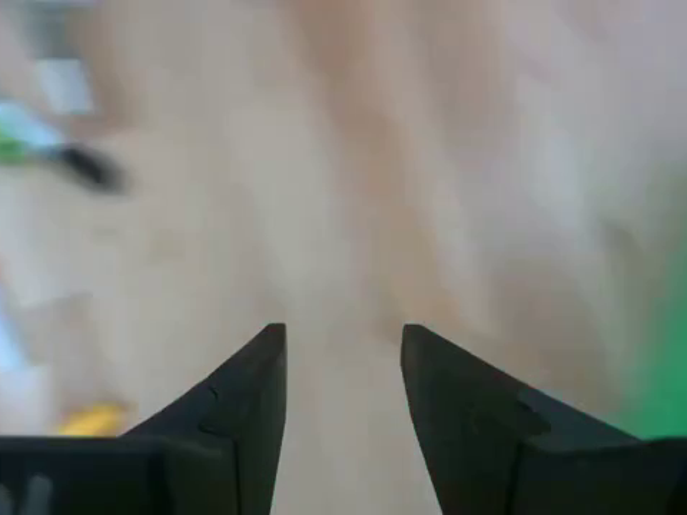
Question: How distant is the spot at column 103, row 331 from the spot at column 473, row 431? Report lengths in mm.
Answer: 207 mm

Question: distance from camera to the spot at column 490, row 425? Report lengths in mm.
Answer: 67 mm

Question: How far from the camera would you say the spot at column 601, row 123 is? Report lengths in mm.
Answer: 204 mm

Question: Where along the depth axis is the spot at column 289, row 438, counting from the camera? Report lengths in mm.
Answer: 211 mm

Question: What's the distance to the spot at column 103, row 331 from the camera position? Report lengths in mm.
Answer: 224 mm

